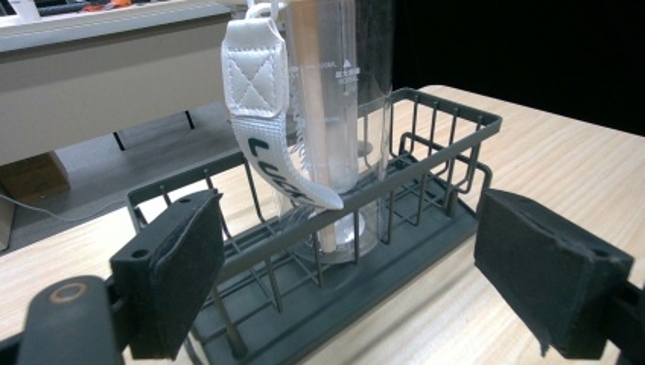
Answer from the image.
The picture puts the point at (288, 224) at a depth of 17.5cm.
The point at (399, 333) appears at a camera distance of 21.7cm.
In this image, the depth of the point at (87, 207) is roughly 150.3cm.
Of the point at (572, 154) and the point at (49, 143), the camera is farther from the point at (49, 143).
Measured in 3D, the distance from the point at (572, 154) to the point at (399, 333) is 30.0cm.
